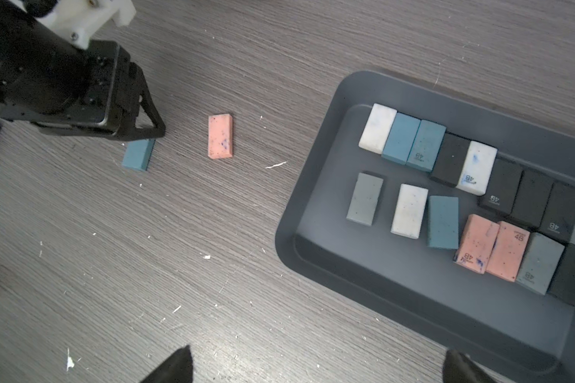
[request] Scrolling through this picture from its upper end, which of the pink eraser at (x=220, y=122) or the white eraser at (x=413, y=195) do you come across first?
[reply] The pink eraser.
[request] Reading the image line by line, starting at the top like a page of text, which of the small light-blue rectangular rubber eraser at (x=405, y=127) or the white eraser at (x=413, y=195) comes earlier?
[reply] The small light-blue rectangular rubber eraser.
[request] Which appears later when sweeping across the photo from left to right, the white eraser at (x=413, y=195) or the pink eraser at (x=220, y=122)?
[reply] The white eraser.
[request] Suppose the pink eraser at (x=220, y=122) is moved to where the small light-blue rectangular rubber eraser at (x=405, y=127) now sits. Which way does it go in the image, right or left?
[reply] Right.
